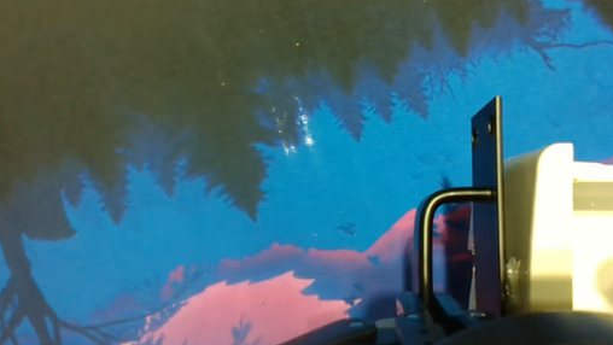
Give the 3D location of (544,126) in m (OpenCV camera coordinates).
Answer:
(0.164, -0.032, 0.368)

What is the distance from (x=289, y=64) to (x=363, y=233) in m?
0.127

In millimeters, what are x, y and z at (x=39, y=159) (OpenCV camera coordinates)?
(-179, -8, 377)

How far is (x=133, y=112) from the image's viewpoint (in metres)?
0.377

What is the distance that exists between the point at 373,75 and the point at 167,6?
148 mm

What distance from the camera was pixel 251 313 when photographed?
1.207ft

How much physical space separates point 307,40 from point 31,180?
0.207 metres

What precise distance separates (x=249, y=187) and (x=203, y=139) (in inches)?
1.78

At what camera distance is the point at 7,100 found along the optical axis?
37.9 cm

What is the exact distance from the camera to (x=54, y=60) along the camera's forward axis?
380mm

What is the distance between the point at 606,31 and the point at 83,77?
0.359m

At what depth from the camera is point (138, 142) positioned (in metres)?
0.376

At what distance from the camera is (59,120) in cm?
37.8

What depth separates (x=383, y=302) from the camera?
366mm

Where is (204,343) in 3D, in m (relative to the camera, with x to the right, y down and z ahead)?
(-0.068, 0.114, 0.368)

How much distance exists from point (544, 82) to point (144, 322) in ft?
1.038

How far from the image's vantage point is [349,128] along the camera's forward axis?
37.3cm

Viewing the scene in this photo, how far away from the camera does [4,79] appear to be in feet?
1.247
